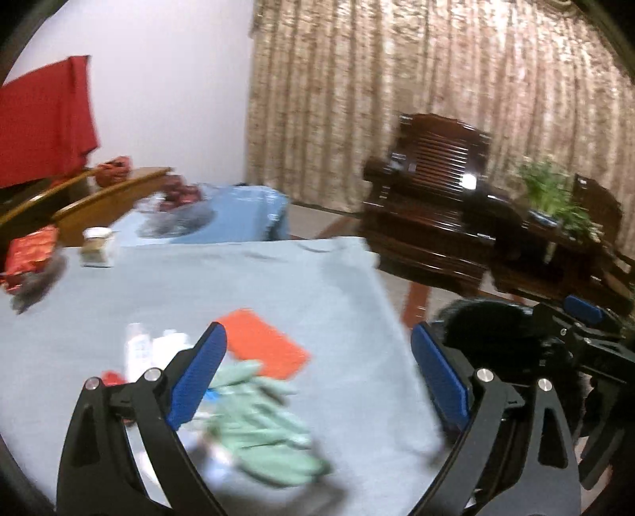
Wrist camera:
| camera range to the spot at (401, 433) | 0.20 m |
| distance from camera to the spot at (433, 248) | 1.22 m |
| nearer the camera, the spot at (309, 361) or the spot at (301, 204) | the spot at (309, 361) |
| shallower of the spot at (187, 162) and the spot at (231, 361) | the spot at (231, 361) |
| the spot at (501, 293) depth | 1.26 m |
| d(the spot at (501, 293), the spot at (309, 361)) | 1.54 m |
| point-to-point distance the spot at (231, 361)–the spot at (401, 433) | 0.22 m |
